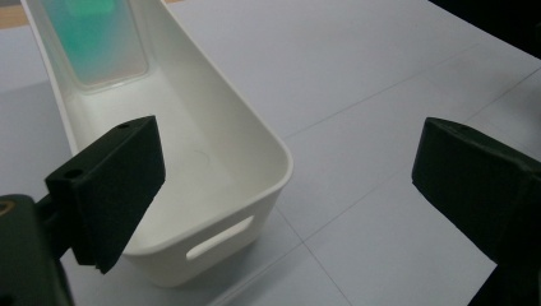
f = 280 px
Prompt: Is the point at (96, 38) in excess of 0.2 meters from the lens? (yes/no)
Response: yes

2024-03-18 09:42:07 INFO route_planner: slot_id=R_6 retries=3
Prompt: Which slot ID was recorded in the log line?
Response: R_6

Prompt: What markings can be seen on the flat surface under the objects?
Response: Thin straight crossing lines

Prompt: What's the camera's distance to the bin at (192, 158)? No need to be exact.
Response: about 0.25 meters

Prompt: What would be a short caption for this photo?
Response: White plastic bin between dark gripper jaws

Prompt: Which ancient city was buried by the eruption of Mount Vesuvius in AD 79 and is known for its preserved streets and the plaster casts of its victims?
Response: The city was Pompeii.

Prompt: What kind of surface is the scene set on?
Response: It is a flat, pale grey-white surface.

